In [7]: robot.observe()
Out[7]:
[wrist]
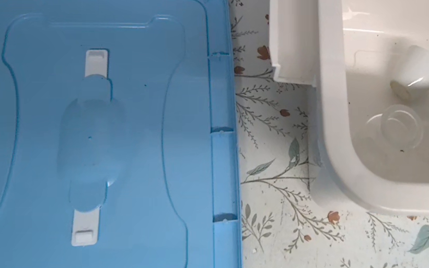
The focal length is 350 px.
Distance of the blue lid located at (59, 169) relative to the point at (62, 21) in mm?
135
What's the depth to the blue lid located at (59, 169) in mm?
332
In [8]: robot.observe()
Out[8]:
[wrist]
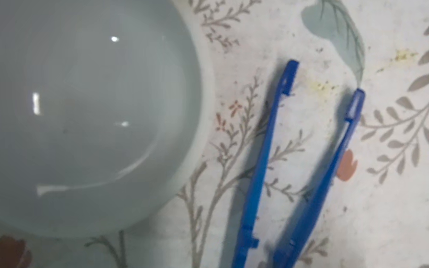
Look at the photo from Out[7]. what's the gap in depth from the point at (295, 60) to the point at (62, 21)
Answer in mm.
186
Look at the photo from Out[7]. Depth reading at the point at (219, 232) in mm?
306
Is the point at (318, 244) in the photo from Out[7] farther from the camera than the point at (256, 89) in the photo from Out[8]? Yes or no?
Yes.
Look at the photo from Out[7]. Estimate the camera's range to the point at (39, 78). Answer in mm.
361
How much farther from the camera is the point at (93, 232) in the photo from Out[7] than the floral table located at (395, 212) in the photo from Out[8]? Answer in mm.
210
